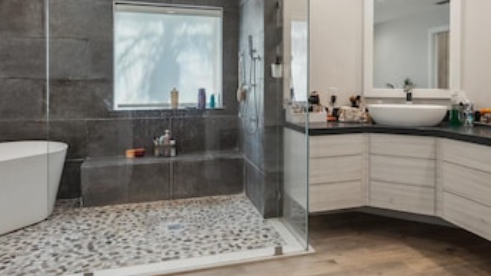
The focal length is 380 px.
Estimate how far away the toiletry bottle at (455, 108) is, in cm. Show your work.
Edge pixels: (454, 91), (454, 125)
Real size ≈ 27.8 cm
Apparent size = 125 − 91 = 34 px
Depth = focal length × real size ÷ apparent size = 380 × 27.8 ÷ 34 = 310.7 cm
